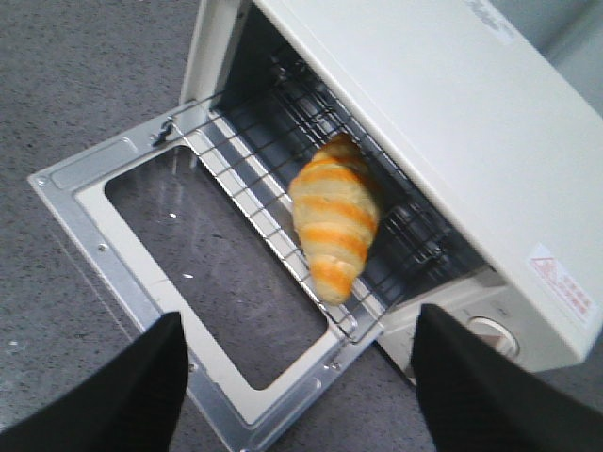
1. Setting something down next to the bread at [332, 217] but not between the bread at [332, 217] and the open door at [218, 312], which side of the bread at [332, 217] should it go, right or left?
right
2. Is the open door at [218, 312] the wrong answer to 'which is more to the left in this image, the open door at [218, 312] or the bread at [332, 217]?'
no
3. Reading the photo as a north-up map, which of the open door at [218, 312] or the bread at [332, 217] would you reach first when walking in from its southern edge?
the open door
